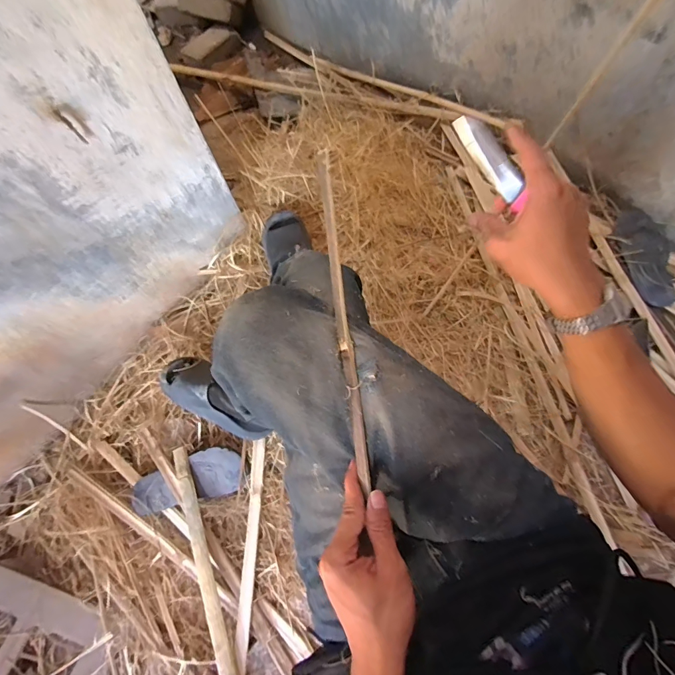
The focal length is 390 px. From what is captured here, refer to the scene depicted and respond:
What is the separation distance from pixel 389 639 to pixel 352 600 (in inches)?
1.52

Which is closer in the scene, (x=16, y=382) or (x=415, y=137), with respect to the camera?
(x=16, y=382)

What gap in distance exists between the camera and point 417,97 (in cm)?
108.8

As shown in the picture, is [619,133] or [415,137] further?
[415,137]

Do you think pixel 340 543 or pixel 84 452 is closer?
pixel 340 543

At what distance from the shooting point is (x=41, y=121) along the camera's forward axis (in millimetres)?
540

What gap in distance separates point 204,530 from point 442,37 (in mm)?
1305

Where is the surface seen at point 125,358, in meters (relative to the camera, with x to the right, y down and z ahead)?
(-0.518, 0.050, 0.964)

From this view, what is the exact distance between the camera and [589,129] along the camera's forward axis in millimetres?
903

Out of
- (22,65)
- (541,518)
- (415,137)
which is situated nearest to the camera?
(541,518)

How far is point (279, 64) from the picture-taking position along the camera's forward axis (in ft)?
4.438

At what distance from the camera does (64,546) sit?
2.859 ft

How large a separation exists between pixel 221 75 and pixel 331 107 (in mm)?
484

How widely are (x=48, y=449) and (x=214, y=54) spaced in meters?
1.366

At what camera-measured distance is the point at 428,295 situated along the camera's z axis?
95.8 cm

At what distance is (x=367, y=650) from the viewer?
1.020 feet

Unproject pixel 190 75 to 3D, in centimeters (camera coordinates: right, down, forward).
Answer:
(-49.1, -87.6, 128.1)

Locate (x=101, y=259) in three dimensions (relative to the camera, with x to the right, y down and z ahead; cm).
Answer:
(-44.8, -15.1, 74.5)

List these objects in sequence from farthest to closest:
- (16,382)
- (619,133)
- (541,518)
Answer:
(619,133) → (16,382) → (541,518)

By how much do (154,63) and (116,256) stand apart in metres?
0.351

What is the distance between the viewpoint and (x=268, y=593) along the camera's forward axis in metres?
0.778

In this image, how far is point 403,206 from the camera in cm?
98.7

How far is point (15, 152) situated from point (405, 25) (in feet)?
3.241
